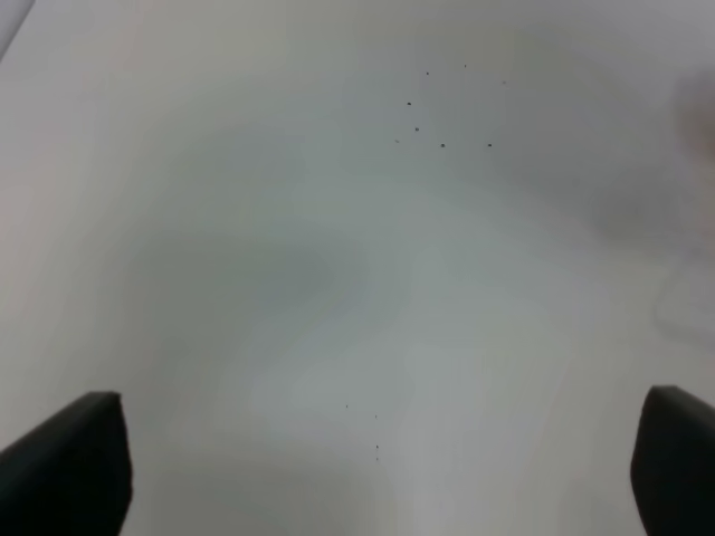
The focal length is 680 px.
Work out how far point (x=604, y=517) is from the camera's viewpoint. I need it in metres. 0.364
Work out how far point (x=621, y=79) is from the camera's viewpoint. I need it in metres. 0.541
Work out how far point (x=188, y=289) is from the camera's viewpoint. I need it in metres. 0.438
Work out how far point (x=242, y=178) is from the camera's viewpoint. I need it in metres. 0.478
